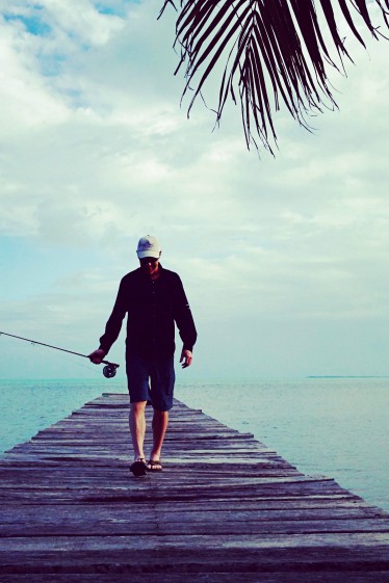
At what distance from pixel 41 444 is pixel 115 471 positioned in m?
2.58

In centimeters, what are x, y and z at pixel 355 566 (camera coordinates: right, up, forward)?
(70, -121, 287)

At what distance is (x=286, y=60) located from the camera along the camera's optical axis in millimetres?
2119

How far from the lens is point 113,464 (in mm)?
6424

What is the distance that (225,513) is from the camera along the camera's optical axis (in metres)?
4.08

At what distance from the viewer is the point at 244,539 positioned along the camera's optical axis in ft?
11.0

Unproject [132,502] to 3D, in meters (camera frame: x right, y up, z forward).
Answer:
(-0.43, -1.46, 4.45)

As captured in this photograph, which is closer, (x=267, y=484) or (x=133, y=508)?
(x=133, y=508)

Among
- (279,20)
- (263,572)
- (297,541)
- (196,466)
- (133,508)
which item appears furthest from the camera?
(196,466)

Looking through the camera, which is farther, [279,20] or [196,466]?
[196,466]

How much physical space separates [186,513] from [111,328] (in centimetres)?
188

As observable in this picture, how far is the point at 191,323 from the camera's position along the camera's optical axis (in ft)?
18.4

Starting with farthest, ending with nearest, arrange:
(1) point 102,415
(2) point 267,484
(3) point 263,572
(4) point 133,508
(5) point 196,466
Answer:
(1) point 102,415
(5) point 196,466
(2) point 267,484
(4) point 133,508
(3) point 263,572

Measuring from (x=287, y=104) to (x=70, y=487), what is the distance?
3.74 metres

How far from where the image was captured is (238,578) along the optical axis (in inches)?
106

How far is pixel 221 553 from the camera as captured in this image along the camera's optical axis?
3.08 meters

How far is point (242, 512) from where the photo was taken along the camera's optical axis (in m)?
4.12

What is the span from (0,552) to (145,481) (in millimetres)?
2381

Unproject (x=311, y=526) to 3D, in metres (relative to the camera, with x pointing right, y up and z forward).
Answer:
(0.66, -1.33, 3.70)

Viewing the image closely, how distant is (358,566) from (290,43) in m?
2.16

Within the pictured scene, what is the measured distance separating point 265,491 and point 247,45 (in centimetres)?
360

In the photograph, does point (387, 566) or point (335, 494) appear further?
point (335, 494)

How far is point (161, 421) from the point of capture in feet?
18.2
